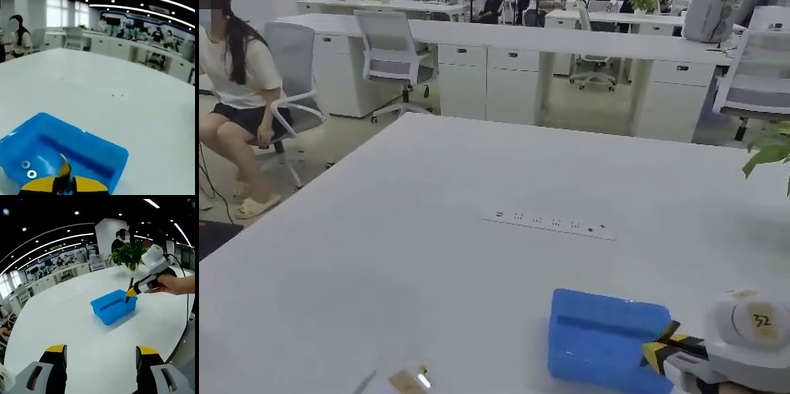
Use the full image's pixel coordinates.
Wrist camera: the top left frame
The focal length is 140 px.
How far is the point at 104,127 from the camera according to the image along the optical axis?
0.309m

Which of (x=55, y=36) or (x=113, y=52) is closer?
(x=113, y=52)

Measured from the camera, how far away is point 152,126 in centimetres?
33.7

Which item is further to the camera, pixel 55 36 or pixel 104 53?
pixel 55 36

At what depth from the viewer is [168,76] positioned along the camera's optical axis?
0.809 m

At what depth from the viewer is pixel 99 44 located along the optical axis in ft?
8.370

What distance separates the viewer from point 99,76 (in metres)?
0.585

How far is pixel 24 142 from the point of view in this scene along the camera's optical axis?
0.208 meters

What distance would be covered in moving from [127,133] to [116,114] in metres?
0.070

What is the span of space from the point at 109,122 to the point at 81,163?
136 millimetres

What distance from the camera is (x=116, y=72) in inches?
25.96

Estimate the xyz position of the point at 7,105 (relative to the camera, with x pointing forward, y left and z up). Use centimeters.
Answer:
(31.8, 23.9, -1.9)

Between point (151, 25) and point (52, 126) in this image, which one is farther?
point (151, 25)

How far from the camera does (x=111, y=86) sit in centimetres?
50.8

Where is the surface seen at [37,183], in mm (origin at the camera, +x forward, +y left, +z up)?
(75, 38, -58)

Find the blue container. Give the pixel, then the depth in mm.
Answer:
(48,148), 227 mm

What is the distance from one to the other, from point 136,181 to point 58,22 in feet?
19.348

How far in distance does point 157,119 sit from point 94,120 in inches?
7.23
